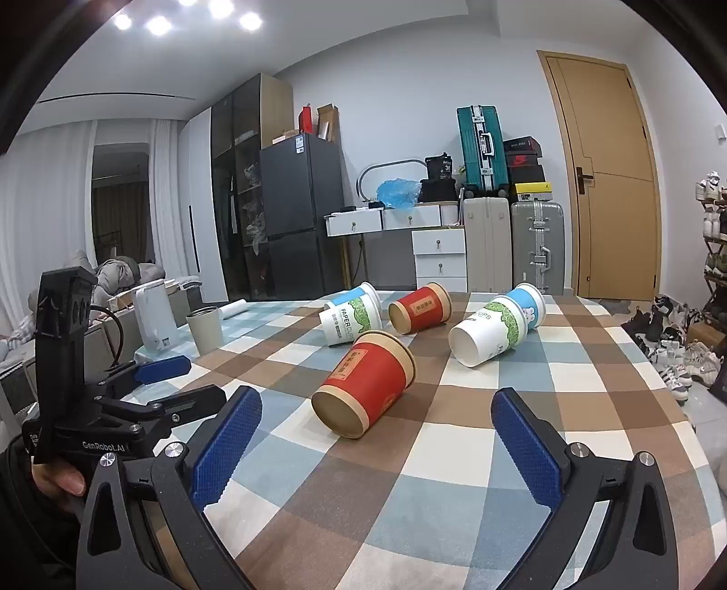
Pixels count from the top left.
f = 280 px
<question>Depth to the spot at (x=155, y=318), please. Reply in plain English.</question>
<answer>The z-distance from the camera to the spot at (x=155, y=318) is 2.3ft.</answer>
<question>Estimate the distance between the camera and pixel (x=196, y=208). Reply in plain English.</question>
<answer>Pixel (x=196, y=208) has a depth from the camera of 8.2ft.</answer>
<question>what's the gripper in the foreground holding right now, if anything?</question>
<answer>Nothing, its jaws are open.</answer>
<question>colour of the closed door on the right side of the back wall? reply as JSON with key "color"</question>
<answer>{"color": "light brown"}</answer>
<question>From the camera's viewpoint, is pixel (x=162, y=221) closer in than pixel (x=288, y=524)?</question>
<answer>no</answer>
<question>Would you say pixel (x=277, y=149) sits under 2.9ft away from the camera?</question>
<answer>no</answer>
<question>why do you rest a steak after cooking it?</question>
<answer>Resting lets the juices settle and redistribute, so less runs out when you cut it.</answer>
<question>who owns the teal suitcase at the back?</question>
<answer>I can't tell who owns it from the photo.</answer>
